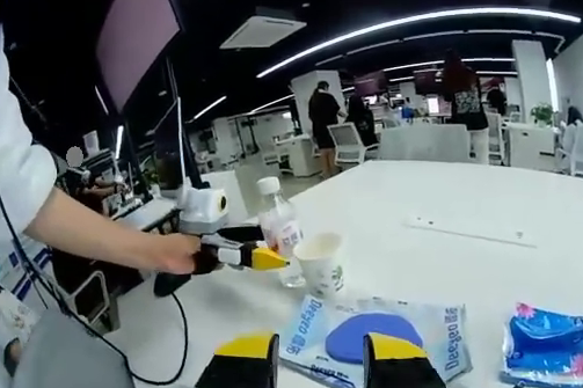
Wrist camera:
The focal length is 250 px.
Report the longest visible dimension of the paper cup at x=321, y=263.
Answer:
About 0.092 meters.
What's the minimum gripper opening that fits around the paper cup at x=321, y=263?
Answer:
About 0.053 meters.
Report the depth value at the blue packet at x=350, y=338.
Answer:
About 0.264 meters.
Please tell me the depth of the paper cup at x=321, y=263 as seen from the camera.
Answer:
About 0.309 meters.
